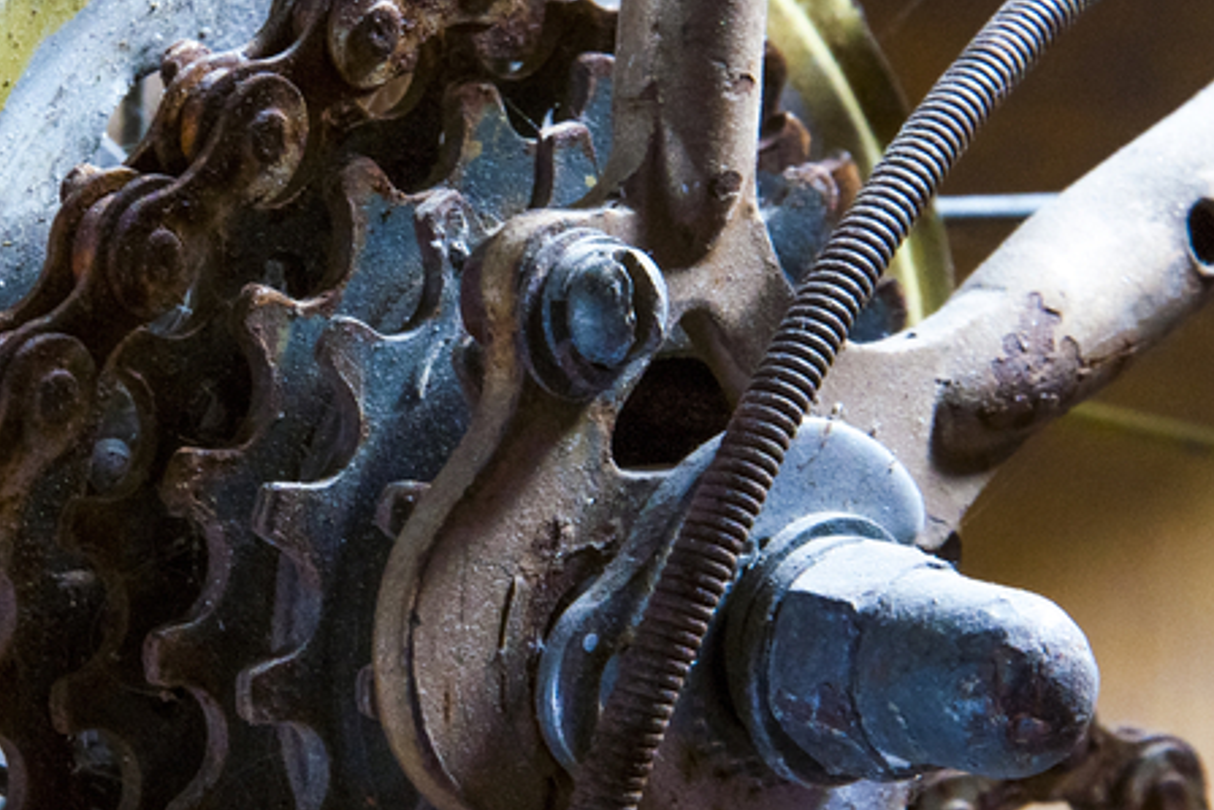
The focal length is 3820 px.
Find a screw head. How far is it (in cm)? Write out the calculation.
Position in the image: (592, 312)
Edge pixels: (562, 394), (619, 242)
Span in the image = sqrt((619 - 562)**2 + (394 - 242)**2) = 162 px
Actual span ~ 1.1 cm
Distance from the camera = focal length * actual span / span in the image = 3820 * 1.1 / 162 = 25.9 cm
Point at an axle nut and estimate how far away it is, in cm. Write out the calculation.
Position in the image: (903, 667)
Edge pixels: (730, 637), (1098, 700)
Span in the image = sqrt((1098 - 730)**2 + (700 - 637)**2) = 373 px
Actual span ~ 2.4 cm
Distance from the camera = focal length * actual span / span in the image = 3820 * 2.4 / 373 = 24.6 cm
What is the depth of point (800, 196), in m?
0.296
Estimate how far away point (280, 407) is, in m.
0.272
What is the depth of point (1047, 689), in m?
0.243
